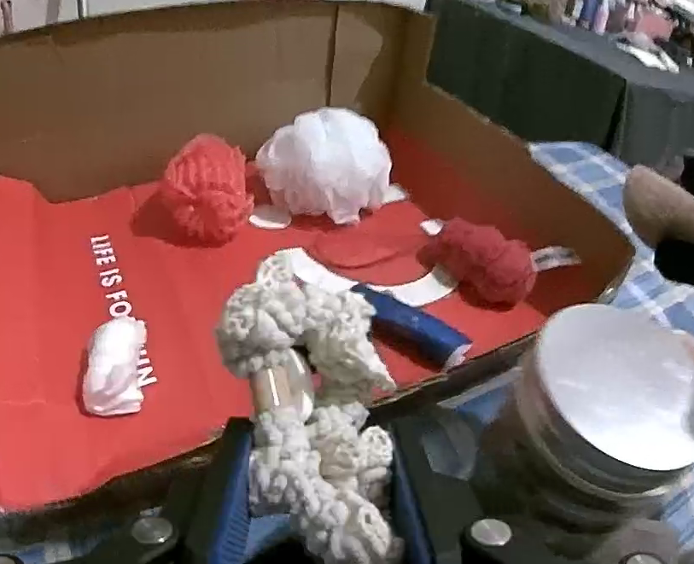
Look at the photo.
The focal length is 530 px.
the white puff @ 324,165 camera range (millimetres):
339
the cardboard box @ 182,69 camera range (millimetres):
339
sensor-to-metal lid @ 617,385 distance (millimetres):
118
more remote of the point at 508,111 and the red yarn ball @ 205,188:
point at 508,111
